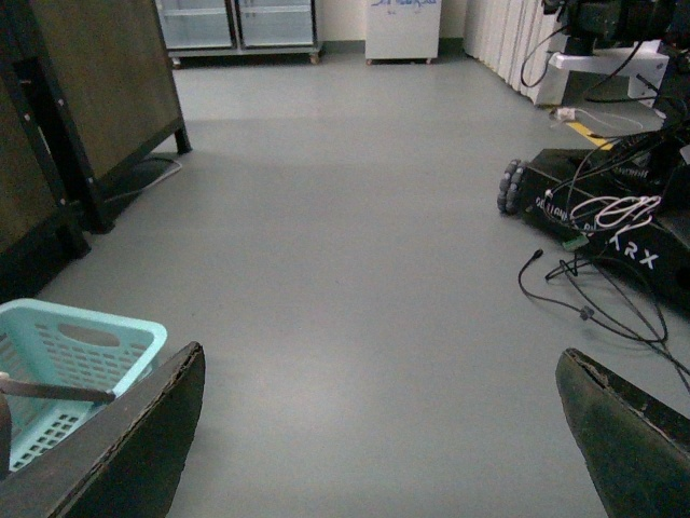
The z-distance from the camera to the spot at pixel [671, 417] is 7.5 centimeters.
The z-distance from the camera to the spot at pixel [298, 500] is 59.0 centimeters.
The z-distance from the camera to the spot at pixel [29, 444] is 64.2 centimeters.
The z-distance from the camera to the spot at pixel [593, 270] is 100.9 centimeters.
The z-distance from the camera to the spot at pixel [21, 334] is 66.4 centimeters.
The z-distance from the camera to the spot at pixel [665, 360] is 75.7 centimeters.
